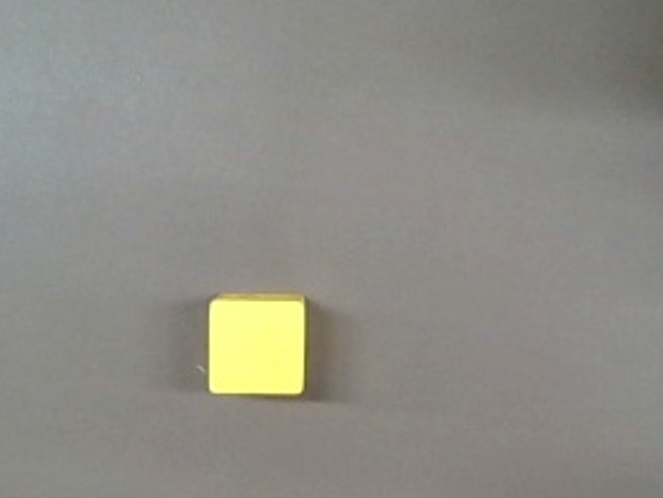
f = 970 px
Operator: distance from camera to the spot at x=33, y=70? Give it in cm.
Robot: Its depth is about 55.0 centimeters.
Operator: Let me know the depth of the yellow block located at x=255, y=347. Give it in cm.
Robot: 49.7 centimeters.
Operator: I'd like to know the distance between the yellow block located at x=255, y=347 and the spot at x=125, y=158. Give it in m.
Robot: Around 0.137 meters.
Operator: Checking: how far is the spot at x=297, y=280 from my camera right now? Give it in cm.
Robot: The depth is 54.8 centimeters.
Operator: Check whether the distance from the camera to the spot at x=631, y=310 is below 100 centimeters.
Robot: yes
